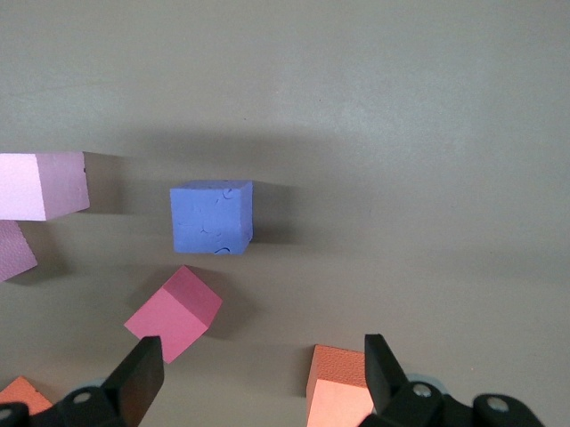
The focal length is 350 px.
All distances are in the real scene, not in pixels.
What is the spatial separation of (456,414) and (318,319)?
0.942 ft

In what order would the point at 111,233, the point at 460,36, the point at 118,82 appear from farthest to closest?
1. the point at 111,233
2. the point at 118,82
3. the point at 460,36

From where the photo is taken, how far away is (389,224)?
0.352 meters

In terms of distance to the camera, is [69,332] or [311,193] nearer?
[311,193]

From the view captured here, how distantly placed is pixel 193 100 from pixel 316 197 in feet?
0.505

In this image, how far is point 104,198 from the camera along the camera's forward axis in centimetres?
36.3

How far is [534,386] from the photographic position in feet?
1.261

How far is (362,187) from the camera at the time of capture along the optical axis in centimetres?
34.5

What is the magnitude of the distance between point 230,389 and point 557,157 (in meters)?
0.428

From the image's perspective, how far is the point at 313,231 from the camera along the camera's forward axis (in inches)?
14.12

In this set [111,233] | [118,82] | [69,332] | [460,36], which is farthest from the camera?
[69,332]

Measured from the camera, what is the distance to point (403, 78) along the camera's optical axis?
321mm

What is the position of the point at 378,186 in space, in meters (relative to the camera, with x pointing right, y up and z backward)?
(0.092, 0.029, -0.344)

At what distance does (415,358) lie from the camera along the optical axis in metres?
0.385

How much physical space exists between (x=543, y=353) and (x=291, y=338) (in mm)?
277

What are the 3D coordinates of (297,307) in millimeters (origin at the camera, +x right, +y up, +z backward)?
(12, -102, -379)

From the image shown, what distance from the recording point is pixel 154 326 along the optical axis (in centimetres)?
32.7

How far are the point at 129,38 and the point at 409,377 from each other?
462 mm

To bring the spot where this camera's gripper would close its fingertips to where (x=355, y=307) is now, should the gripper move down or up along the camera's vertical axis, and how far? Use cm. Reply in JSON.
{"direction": "down", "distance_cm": 4.1}

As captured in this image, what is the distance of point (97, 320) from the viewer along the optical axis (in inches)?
15.64

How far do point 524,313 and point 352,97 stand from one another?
29.3 centimetres

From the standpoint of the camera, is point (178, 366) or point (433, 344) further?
point (178, 366)

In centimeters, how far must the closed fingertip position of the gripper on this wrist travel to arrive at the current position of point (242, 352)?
25.5

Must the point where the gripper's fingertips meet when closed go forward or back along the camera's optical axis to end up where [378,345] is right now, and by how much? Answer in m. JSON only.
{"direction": "back", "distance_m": 0.030}

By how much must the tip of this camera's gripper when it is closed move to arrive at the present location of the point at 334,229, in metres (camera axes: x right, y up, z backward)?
(0.060, 0.045, -0.193)

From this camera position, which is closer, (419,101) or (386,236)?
(419,101)

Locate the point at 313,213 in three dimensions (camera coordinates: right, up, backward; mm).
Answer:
(27, 2, -354)
